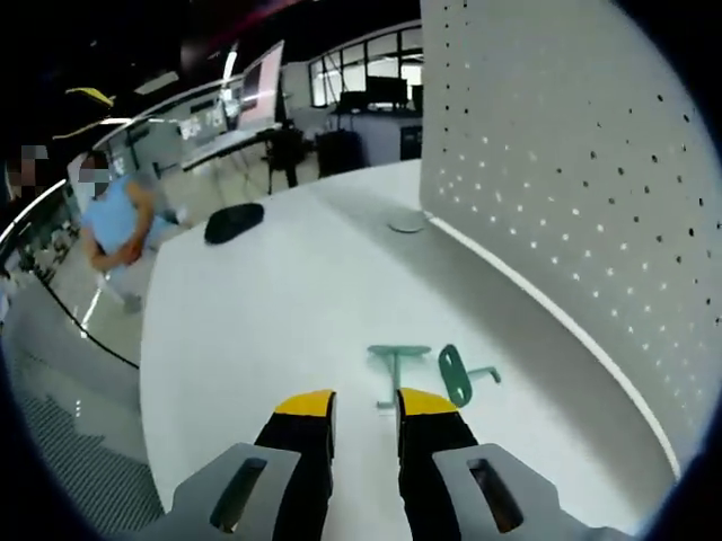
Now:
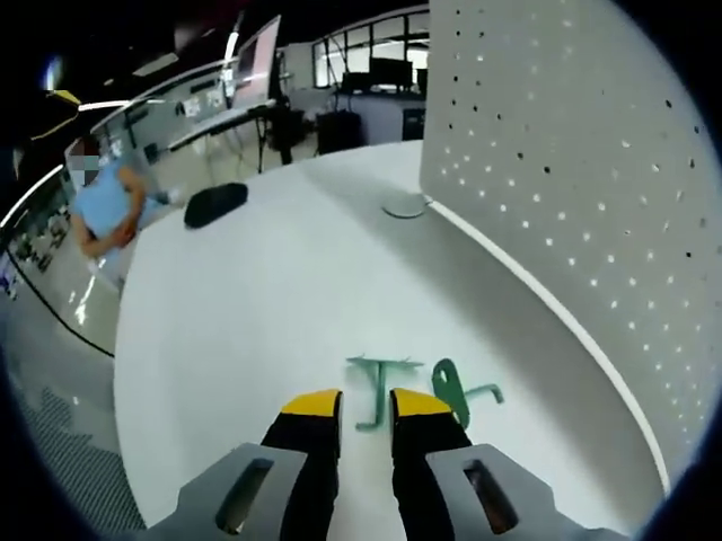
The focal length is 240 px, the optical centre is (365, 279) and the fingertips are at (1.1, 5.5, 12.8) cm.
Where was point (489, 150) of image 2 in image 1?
[480, 168]
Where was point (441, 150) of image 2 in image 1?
[438, 170]
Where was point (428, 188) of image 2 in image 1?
[427, 205]
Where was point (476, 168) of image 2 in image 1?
[469, 186]
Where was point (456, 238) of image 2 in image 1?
[456, 249]
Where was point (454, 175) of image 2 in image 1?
[450, 193]
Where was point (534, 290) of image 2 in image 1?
[532, 295]
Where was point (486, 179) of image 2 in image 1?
[479, 196]
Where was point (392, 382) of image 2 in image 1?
[405, 368]
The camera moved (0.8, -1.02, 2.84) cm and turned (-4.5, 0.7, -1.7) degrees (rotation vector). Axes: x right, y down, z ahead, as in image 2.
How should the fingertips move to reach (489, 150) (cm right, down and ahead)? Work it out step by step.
In image 1: (480, 168)
Lens distortion: too large to triangulate
Depth ≈ 16.4 cm
Right of the camera ≈ 10.6 cm
Down from the camera ≈ -11.1 cm
From the fingertips = (right, down, depth) − fingertips = (10.6, -11.1, 16.4) − (1.1, 5.5, 12.8) = (9.5, -16.6, 3.6) cm
Between the fingers? no
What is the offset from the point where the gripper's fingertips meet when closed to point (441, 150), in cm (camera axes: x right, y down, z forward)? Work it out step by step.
In image 1: (438, 170)
Lens distortion: too large to triangulate
Depth ≈ 21.2 cm
Right of the camera ≈ 7.8 cm
Down from the camera ≈ -13.3 cm
From the fingertips = (right, down, depth) − fingertips = (7.8, -13.3, 21.2) − (1.1, 5.5, 12.8) = (6.7, -18.8, 8.4) cm
Between the fingers? no
